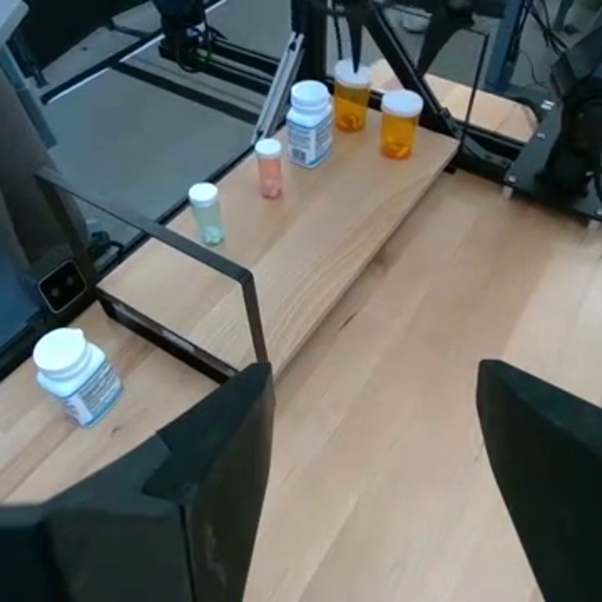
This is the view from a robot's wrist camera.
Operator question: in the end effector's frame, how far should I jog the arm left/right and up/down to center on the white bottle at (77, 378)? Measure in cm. Move 21.3cm to the left and 15.4cm down.
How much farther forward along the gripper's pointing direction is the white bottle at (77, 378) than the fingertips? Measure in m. 0.277m from the fingertips.
